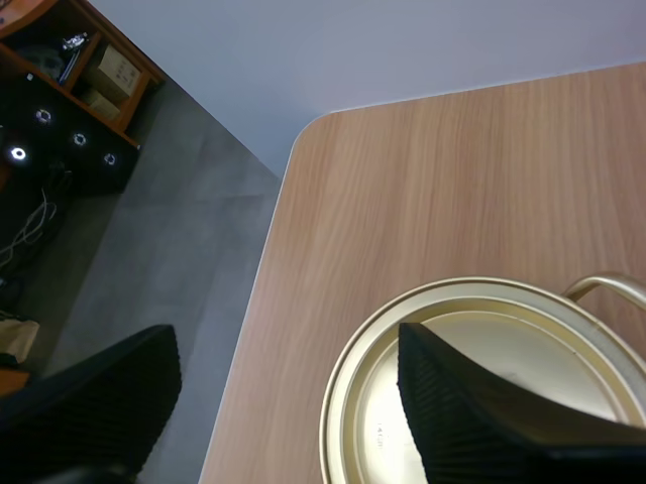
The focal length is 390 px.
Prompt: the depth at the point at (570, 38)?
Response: Around 30.9 cm.

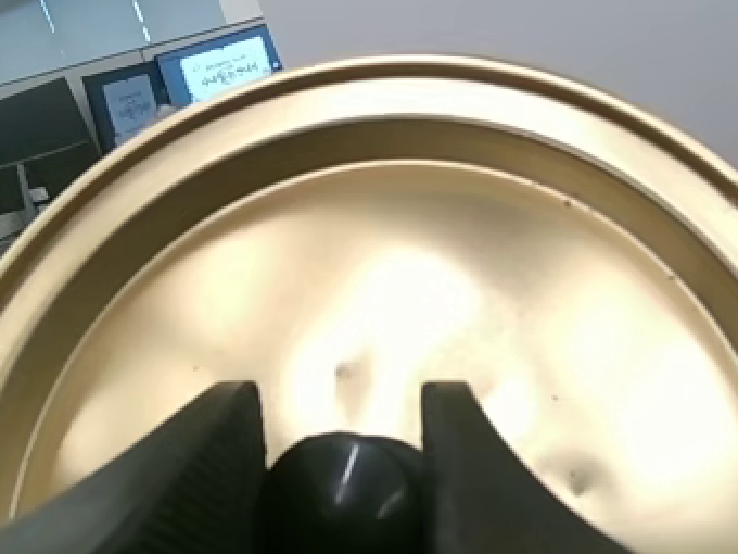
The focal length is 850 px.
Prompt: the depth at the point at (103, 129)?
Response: Around 306.3 cm.

